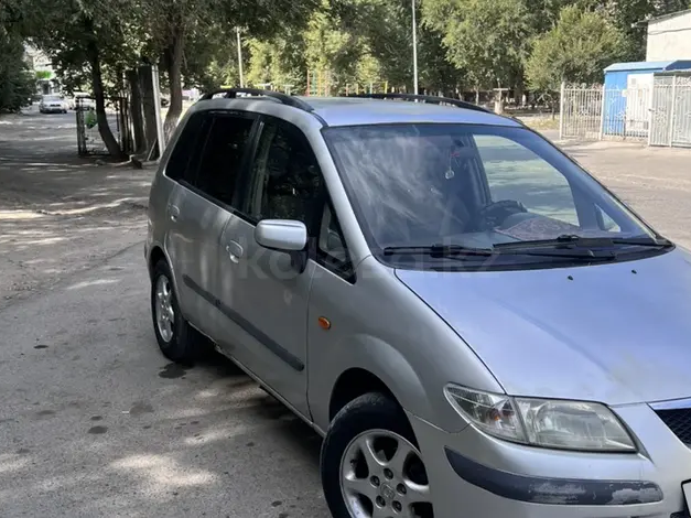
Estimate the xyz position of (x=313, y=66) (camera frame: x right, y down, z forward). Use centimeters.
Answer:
(-235, -1417, 5555)

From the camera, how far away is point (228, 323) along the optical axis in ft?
13.8

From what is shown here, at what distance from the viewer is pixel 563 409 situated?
2315 millimetres

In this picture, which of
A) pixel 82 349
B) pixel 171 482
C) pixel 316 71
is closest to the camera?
pixel 171 482

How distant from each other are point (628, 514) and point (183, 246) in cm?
330

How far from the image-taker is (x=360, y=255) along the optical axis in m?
3.04

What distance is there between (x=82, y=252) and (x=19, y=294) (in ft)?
7.01

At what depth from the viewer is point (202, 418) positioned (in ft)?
14.5

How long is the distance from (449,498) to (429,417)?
0.27m

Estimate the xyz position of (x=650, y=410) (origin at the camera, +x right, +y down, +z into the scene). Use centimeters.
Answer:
(94, 47, 230)

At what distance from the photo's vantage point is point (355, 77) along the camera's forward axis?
56069 millimetres

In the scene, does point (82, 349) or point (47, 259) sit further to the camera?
point (47, 259)

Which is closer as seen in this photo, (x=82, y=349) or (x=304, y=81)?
(x=82, y=349)

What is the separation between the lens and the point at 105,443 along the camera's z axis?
4.10m

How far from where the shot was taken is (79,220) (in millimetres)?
12178

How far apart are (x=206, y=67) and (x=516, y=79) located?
2766 cm

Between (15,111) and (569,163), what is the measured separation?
195 ft

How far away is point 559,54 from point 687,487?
3542cm

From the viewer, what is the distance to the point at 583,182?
13.0 feet

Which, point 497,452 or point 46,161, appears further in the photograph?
point 46,161

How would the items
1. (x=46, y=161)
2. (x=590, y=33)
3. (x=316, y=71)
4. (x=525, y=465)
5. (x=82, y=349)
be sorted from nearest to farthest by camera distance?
(x=525, y=465)
(x=82, y=349)
(x=46, y=161)
(x=590, y=33)
(x=316, y=71)

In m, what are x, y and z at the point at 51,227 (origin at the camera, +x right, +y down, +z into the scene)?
(-4.40, -0.47, 11.40)

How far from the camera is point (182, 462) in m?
3.88
